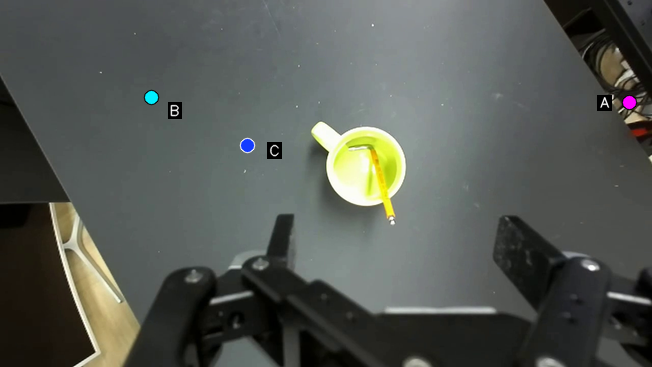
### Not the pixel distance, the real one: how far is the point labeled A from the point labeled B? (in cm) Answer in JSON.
{"result_cm": 142.7}

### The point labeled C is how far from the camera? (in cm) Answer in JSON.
{"result_cm": 51.5}

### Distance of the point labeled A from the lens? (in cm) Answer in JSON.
{"result_cm": 122.6}

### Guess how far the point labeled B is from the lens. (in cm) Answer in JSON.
{"result_cm": 52.4}

